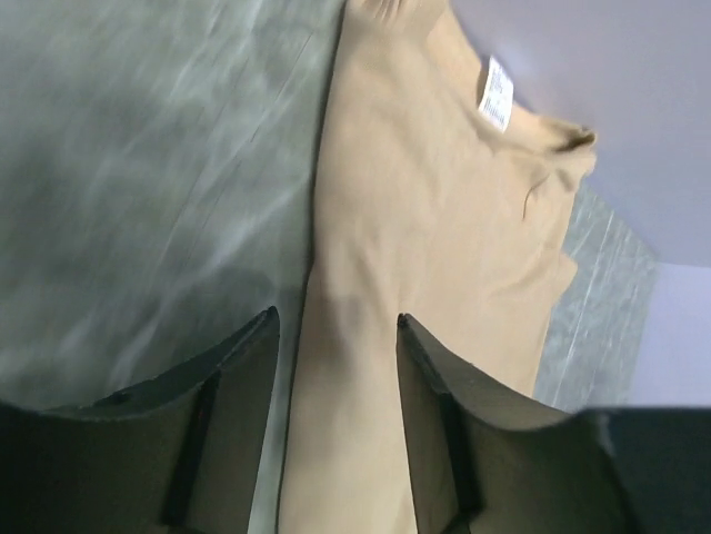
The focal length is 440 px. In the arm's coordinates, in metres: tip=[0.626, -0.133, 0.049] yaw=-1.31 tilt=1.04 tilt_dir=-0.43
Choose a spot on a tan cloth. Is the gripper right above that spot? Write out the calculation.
Tan cloth: pixel (442, 210)
Going straight down, the gripper lands at: (294, 309)
Offset right in the picture ~ 0.092 m
Offset up in the picture ~ 0.037 m
Picture right, in the arm's axes = (cos(yaw), sin(yaw)) = (cos(-1.31), sin(-1.31)) = (0.258, -0.966)
Picture up, in the arm's axes = (-sin(yaw), cos(yaw)) = (0.966, 0.258)
Move = offset right * picture right + offset up * picture up = 0.092 * (0.258, -0.966) + 0.037 * (0.966, 0.258) = (0.059, -0.079) m
Goal = tip + move = (0.626, -0.133) + (0.059, -0.079) = (0.685, -0.212) m
Distance to move = sqrt(0.059**2 + (-0.079)**2) = 0.099 m
Lined up (within 0.02 m)? 0.099 >= 0.02, so no
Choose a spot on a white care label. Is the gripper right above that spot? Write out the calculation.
White care label: pixel (497, 100)
Going straight down, the gripper lands at: (294, 309)
Offset right in the picture ~ 0.127 m
Offset up in the picture ~ 0.095 m
Picture right, in the arm's axes = (cos(yaw), sin(yaw)) = (cos(-1.31), sin(-1.31)) = (0.258, -0.966)
Picture up, in the arm's axes = (-sin(yaw), cos(yaw)) = (0.966, 0.258)
Move = offset right * picture right + offset up * picture up = 0.127 * (0.258, -0.966) + 0.095 * (0.966, 0.258) = (0.125, -0.098) m
Goal = tip + move = (0.626, -0.133) + (0.125, -0.098) = (0.751, -0.231) m
Distance to move = sqrt(0.125**2 + (-0.098)**2) = 0.159 m
Lined up (within 0.02 m)? 0.159 >= 0.02, so no
